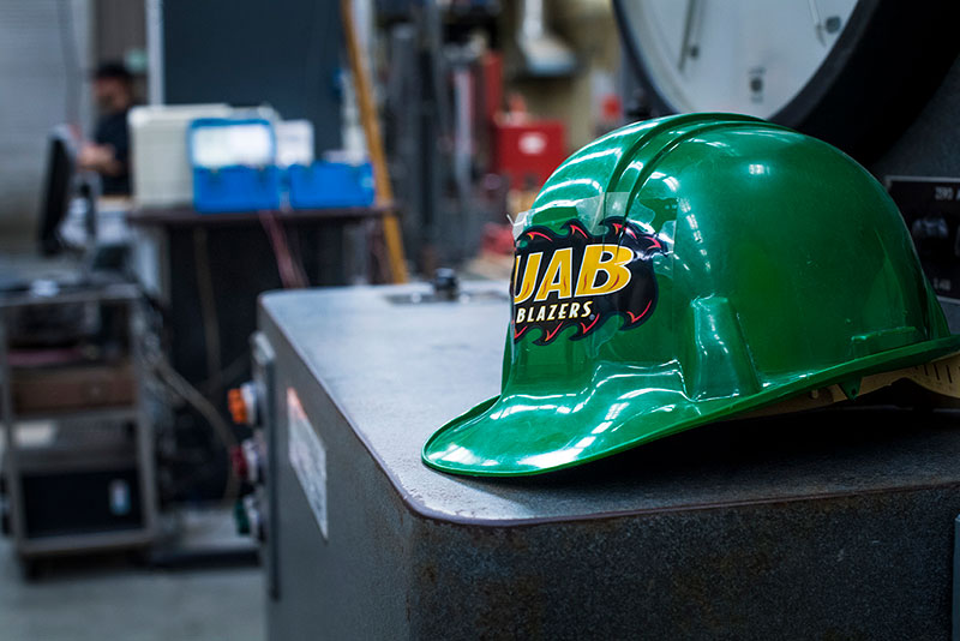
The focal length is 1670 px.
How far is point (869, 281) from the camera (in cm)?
233.3
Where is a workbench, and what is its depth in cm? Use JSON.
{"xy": [228, 292], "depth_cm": 495.5}
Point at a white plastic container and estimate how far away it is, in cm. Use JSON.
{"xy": [165, 151], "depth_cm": 484.4}
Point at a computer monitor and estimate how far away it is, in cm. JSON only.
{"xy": [57, 190], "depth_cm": 492.9}
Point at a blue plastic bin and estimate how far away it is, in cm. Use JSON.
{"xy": [231, 175], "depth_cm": 481.1}
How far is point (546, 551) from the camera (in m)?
2.238
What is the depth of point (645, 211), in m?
2.318
